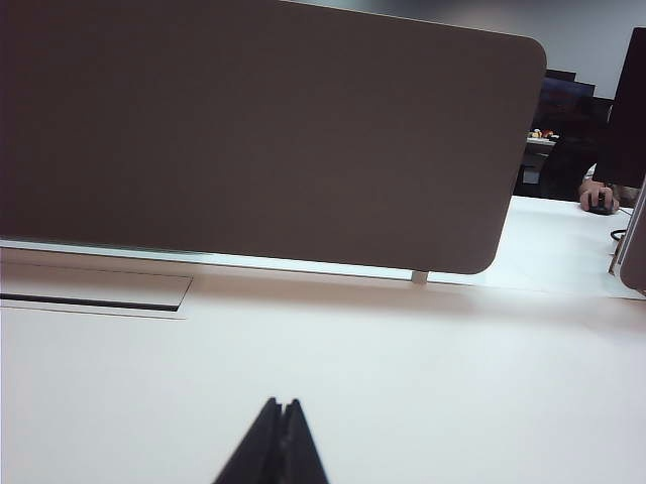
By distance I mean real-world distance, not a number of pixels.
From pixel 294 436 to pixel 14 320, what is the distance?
18.78 inches

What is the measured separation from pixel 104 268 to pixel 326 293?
11.12 inches

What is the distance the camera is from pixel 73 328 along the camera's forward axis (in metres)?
0.452

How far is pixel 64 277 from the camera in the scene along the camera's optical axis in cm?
54.8

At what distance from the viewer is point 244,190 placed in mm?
586

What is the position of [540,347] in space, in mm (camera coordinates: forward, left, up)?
(531, -244, -123)

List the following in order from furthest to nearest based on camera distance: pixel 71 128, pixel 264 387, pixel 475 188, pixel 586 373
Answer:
pixel 475 188, pixel 71 128, pixel 586 373, pixel 264 387

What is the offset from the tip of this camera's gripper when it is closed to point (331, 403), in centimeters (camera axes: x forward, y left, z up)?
(29.6, -1.1, -10.2)

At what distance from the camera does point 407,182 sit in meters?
0.597

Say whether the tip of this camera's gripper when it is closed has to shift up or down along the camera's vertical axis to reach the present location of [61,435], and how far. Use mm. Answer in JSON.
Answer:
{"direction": "down", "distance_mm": 100}

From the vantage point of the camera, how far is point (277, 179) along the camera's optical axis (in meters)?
0.584

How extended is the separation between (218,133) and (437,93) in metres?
0.268

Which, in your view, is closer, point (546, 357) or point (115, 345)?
point (115, 345)

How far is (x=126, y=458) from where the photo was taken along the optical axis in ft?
1.027

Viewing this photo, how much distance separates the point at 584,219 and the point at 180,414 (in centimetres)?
120.4

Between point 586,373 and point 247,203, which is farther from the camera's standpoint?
point 247,203

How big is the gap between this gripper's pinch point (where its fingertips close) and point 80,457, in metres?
0.286

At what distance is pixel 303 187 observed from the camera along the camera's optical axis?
590 millimetres

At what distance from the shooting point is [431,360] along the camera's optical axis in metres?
0.476

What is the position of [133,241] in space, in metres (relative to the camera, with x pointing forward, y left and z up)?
(0.608, 0.257, -0.001)

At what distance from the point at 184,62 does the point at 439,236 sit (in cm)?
38.9

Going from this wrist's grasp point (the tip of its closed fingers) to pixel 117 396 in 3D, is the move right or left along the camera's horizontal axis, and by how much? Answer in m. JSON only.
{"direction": "left", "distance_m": 0.160}

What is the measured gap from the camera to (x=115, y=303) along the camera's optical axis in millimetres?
506

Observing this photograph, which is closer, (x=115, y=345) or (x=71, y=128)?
(x=115, y=345)

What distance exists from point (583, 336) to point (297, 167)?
1.360 feet

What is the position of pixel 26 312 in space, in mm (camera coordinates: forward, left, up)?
(467, 306, -73)

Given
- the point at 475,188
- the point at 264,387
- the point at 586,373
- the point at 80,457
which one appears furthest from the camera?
the point at 475,188
